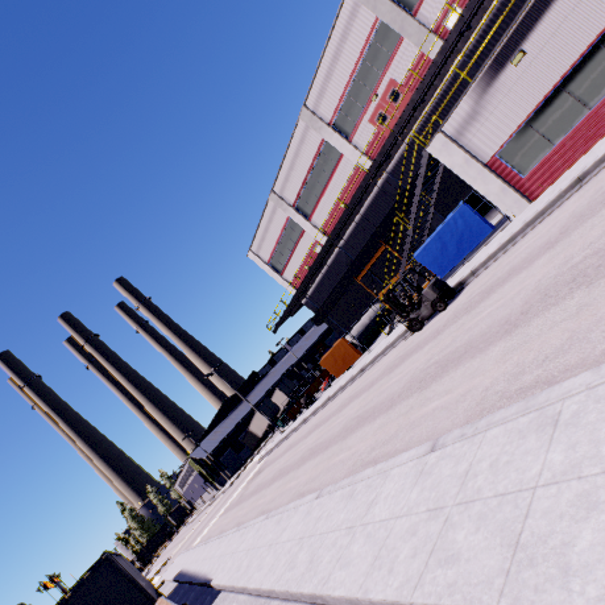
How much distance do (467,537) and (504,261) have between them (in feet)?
41.6

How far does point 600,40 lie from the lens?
48.6 ft

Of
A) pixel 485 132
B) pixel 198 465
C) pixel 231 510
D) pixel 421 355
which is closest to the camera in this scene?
pixel 421 355

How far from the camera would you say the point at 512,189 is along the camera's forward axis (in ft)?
60.4

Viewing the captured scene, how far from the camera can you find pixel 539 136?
676 inches

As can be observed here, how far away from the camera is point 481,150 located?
1851cm

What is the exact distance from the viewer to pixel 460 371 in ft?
31.8

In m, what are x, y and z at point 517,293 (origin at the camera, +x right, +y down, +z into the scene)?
(5.33, -0.17, 10.71)

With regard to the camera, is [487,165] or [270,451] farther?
[270,451]

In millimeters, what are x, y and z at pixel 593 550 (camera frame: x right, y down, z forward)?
(2085, 1785, 2943)

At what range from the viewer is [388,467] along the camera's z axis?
782 centimetres

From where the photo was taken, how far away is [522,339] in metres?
8.03

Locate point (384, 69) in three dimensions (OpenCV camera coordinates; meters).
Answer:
(4.88, -13.91, 26.94)

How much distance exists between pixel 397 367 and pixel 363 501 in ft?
32.6

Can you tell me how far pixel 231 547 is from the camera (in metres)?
16.1

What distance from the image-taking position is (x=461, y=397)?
328 inches

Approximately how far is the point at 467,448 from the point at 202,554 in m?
22.3

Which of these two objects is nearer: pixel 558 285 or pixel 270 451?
pixel 558 285

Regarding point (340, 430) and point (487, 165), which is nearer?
point (340, 430)

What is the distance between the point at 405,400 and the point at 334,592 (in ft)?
22.4

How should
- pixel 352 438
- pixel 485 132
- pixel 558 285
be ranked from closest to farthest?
pixel 558 285, pixel 352 438, pixel 485 132

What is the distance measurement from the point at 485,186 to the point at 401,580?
1778cm

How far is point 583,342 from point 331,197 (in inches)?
1167
